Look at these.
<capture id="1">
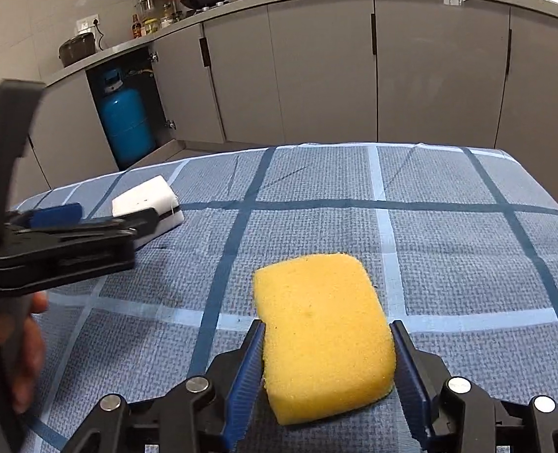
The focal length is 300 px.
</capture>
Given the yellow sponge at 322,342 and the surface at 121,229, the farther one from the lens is the surface at 121,229.
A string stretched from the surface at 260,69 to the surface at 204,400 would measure 129.3 centimetres.
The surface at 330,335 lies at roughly 10.7 centimetres from the camera.
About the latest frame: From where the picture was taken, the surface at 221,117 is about 145.6 centimetres away.
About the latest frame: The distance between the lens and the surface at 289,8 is 90.8 centimetres.
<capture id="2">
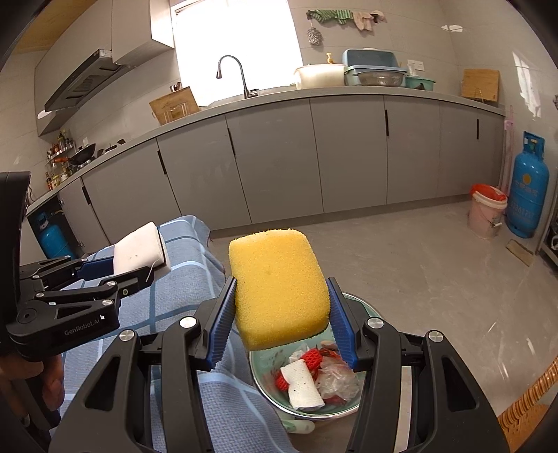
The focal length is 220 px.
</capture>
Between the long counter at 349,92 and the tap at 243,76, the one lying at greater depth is the tap.
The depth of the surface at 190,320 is 7.4 centimetres.
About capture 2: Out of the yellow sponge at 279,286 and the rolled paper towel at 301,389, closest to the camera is the yellow sponge.
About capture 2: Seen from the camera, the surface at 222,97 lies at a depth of 135.8 centimetres.
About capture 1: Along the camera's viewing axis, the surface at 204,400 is 7.0 centimetres out.
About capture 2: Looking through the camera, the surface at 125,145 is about 98.3 centimetres away.
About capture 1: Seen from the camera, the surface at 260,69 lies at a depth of 115.1 centimetres.
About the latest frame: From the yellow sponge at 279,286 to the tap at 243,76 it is 150.1 centimetres.
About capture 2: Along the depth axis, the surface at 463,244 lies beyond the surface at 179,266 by 52.4 centimetres.
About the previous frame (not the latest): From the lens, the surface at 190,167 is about 32.7 centimetres away.
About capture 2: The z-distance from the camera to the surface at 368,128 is 96.8 centimetres.
